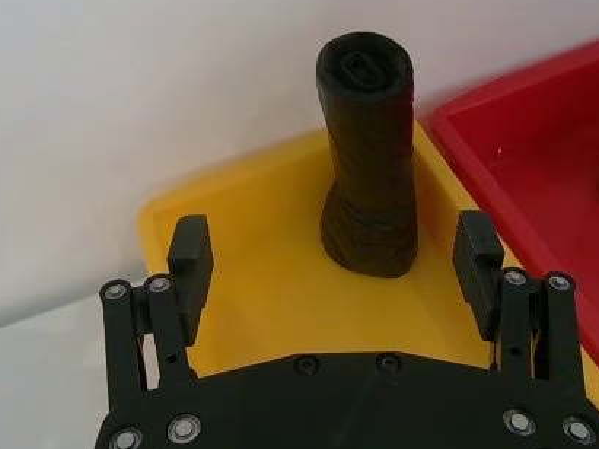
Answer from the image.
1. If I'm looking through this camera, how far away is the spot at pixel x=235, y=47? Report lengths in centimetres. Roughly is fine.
30 centimetres.
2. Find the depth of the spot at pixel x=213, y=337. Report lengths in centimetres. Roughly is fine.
37 centimetres.
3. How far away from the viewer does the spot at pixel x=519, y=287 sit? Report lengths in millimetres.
151 millimetres.
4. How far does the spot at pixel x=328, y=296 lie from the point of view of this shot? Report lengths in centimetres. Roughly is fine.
37 centimetres.
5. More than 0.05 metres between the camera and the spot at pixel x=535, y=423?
Yep.
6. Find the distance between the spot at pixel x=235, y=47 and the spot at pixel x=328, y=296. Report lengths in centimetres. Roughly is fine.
17 centimetres.
